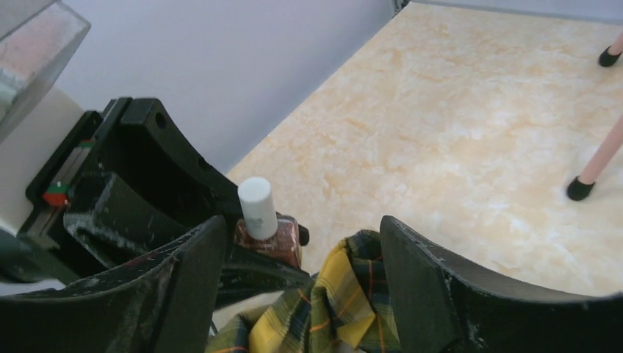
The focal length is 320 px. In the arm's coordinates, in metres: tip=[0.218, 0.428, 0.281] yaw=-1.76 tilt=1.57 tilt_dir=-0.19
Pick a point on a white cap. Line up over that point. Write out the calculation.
White cap: pixel (253, 189)
Spot straight below the gripper: (406, 346)
Error right in the picture ~ -0.015 m
Error up in the picture ~ 0.009 m
Picture right, in the arm's axes = (cos(yaw), sin(yaw)) = (cos(-1.76), sin(-1.76)) = (-0.188, -0.982)
Picture up, in the arm's axes = (-sin(yaw), cos(yaw)) = (0.982, -0.188)
Move = error right * picture right + error up * picture up = -0.015 * (-0.188, -0.982) + 0.009 * (0.982, -0.188) = (0.012, 0.013) m
Goal = tip + move = (0.218, 0.428) + (0.012, 0.013) = (0.230, 0.441) m
Length of the move = sqrt(0.012**2 + 0.013**2) = 0.018 m
Lined up before moving (within 0.02 m)? 0.018 < 0.02, so yes
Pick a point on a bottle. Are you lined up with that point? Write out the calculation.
Bottle: pixel (267, 229)
Spot straight below the gripper: (406, 346)
Error right in the picture ~ -0.021 m
Error up in the picture ~ 0.003 m
Picture right, in the arm's axes = (cos(yaw), sin(yaw)) = (cos(-1.76), sin(-1.76)) = (-0.188, -0.982)
Picture up, in the arm's axes = (-sin(yaw), cos(yaw)) = (0.982, -0.188)
Move = error right * picture right + error up * picture up = -0.021 * (-0.188, -0.982) + 0.003 * (0.982, -0.188) = (0.007, 0.020) m
Goal = tip + move = (0.218, 0.428) + (0.007, 0.020) = (0.225, 0.448) m
Length of the move = sqrt(0.007**2 + 0.020**2) = 0.021 m
Lined up (within 0.02 m)? 0.021 >= 0.02, so no
